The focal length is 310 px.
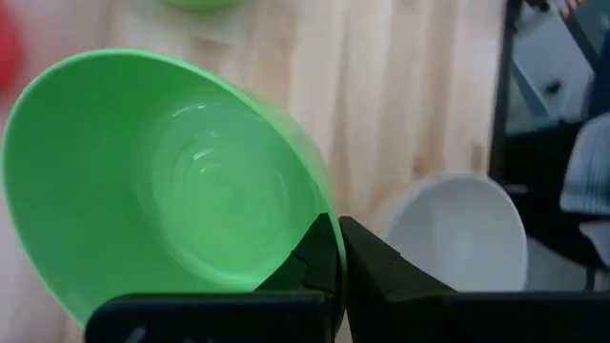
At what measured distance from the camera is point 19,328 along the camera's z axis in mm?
216

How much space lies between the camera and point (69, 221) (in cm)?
12.3

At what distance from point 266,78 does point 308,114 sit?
4.8cm

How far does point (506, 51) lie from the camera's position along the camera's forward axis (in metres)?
0.343

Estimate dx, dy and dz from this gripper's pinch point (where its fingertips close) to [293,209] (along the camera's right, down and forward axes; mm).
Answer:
(-17, -4, 30)

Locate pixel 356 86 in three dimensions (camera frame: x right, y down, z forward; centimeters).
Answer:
(4.6, -8.3, 28.9)

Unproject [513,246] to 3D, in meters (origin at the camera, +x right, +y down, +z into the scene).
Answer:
(0.177, 0.062, 0.264)

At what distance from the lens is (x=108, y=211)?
0.135 metres

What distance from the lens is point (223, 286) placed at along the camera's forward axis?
147mm

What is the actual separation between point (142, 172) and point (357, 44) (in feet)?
0.745

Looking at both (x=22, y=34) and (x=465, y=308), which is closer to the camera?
(x=465, y=308)

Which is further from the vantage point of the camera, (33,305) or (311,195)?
(33,305)

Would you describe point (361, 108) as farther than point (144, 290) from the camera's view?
Yes

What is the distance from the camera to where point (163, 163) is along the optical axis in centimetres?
14.1

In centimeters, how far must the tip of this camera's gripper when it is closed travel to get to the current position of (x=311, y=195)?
2.6

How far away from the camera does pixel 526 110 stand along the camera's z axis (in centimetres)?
35.5

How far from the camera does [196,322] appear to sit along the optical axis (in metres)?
0.036

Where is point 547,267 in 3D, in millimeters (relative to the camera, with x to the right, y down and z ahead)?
(293, 113, 372)

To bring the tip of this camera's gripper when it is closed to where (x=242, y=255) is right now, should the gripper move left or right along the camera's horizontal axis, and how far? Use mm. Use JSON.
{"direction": "left", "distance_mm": 41}

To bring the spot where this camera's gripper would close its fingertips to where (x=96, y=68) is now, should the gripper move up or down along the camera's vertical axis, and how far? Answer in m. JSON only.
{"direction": "up", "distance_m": 0.054}

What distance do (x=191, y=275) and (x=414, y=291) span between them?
4.79 inches

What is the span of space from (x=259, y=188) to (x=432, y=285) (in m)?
0.094

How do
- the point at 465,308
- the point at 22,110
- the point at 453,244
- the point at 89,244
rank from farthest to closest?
1. the point at 453,244
2. the point at 89,244
3. the point at 22,110
4. the point at 465,308

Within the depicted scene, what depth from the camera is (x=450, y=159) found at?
32.4 centimetres

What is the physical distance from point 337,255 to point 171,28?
237 mm

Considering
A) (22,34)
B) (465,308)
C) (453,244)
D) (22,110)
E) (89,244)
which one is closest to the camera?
(465,308)

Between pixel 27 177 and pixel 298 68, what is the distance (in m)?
0.210
